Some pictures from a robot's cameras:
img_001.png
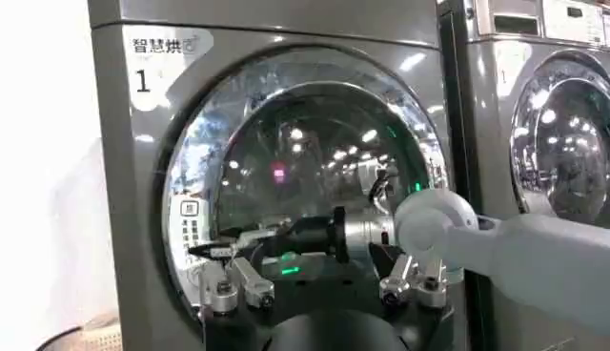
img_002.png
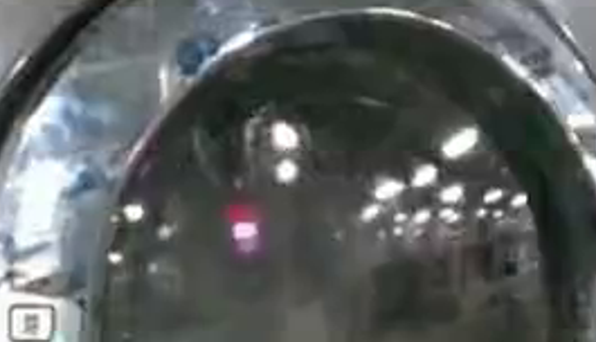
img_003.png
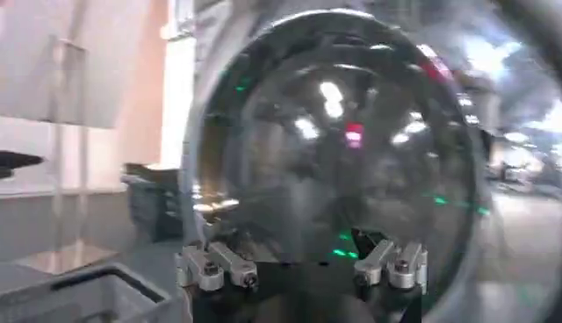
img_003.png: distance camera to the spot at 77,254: 144.5 centimetres
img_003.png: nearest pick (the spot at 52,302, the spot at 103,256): the spot at 52,302
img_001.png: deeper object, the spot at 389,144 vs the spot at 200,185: the spot at 389,144
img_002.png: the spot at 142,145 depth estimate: 47.8 centimetres
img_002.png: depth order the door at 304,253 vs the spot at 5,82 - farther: the door at 304,253
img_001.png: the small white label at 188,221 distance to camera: 46.5 centimetres
